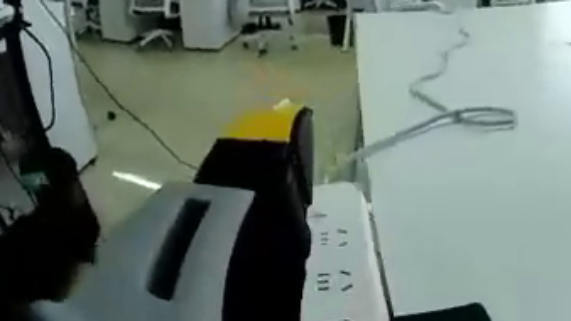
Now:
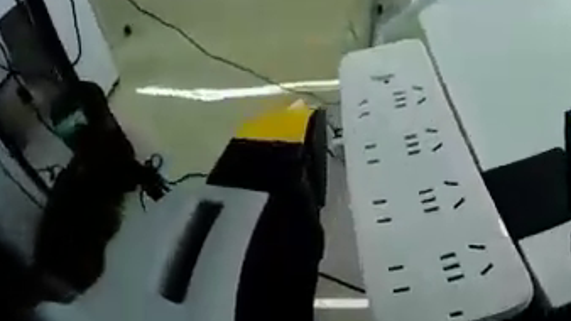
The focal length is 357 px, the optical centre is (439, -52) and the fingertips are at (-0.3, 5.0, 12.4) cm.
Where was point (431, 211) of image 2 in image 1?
out of view
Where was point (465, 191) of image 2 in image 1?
out of view
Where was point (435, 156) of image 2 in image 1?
[341, 295]
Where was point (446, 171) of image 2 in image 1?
[349, 311]
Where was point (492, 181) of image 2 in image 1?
out of view
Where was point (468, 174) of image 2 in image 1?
[370, 318]
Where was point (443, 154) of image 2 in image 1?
[349, 295]
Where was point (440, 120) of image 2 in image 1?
[355, 266]
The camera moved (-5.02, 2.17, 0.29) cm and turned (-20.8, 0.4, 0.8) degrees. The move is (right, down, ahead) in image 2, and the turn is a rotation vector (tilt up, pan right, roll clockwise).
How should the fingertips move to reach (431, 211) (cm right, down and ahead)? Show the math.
In image 1: out of view, so can't triangulate
Depth by eye: about 14.2 cm
Right of the camera: about -0.4 cm
Down from the camera: about 13.2 cm
From the fingertips = (right, down, depth) - fingertips = (-0.4, 13.2, 14.2) - (-0.3, 5.0, 12.4) = (-0.1, 8.2, 1.8) cm
If I closed now, would that point be between the fingertips? no
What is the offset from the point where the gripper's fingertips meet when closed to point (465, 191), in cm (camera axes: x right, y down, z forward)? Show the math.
In image 1: out of view, so can't triangulate
Depth by eye: about 15.2 cm
Right of the camera: about 1.3 cm
Down from the camera: about 12.6 cm
From the fingertips = (right, down, depth) - fingertips = (1.3, 12.6, 15.2) - (-0.3, 5.0, 12.4) = (1.6, 7.6, 2.8) cm
If I closed now, would that point be between the fingertips? no
